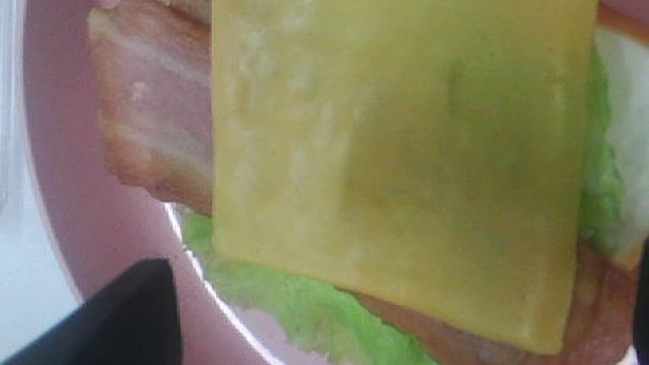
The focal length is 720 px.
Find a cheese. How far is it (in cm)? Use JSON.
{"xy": [401, 71], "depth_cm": 14.1}
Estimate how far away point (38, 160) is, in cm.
20.1
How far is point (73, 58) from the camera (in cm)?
20.2
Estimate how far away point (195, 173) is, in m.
0.179
